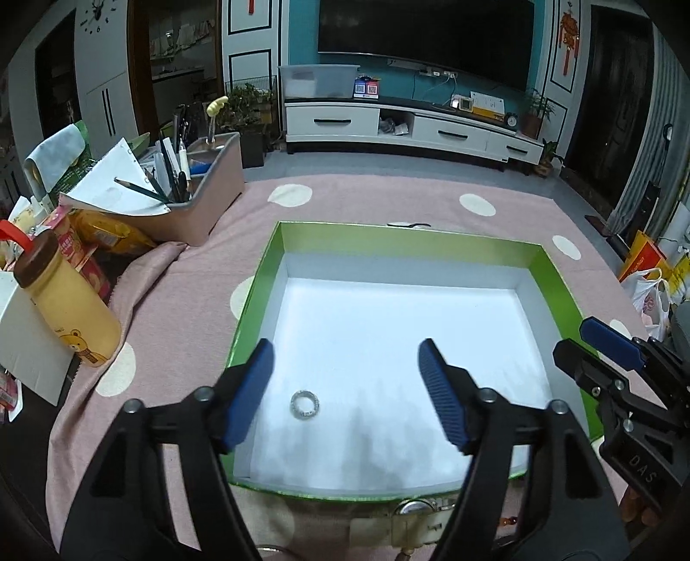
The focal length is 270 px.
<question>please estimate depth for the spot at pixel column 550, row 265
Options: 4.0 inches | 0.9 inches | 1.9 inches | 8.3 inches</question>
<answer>8.3 inches</answer>
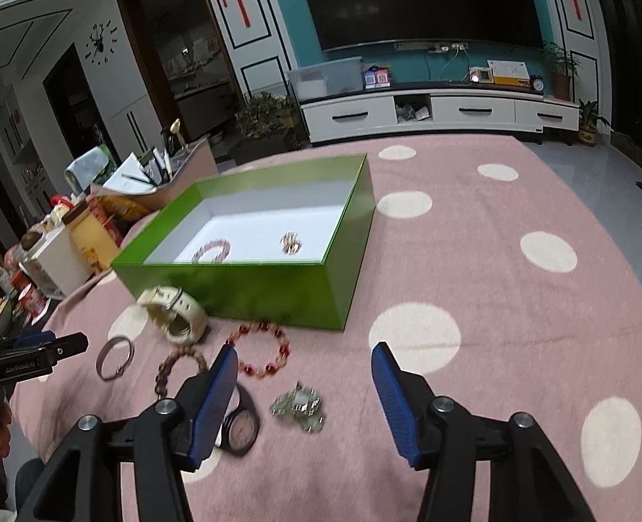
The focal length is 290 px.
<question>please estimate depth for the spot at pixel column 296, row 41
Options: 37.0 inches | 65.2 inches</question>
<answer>65.2 inches</answer>
